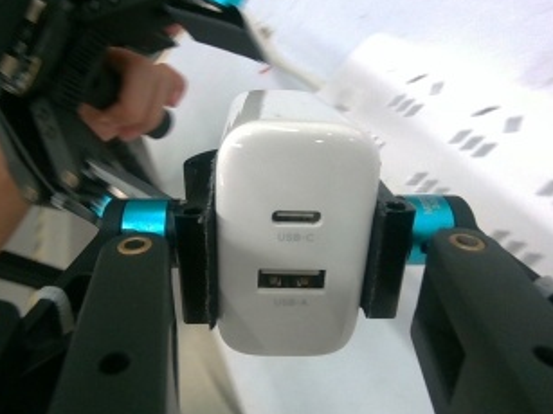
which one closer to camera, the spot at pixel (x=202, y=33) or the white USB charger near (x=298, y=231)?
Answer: The white USB charger near (x=298, y=231).
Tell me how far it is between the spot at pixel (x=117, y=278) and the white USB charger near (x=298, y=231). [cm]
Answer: Approximately 3.7 centimeters.
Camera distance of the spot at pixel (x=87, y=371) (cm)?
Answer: Approximately 4.7 centimeters.
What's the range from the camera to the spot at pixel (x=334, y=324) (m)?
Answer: Approximately 0.093 meters.
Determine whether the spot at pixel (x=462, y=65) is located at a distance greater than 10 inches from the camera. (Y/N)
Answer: N.
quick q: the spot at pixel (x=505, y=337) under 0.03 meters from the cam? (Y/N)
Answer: N.
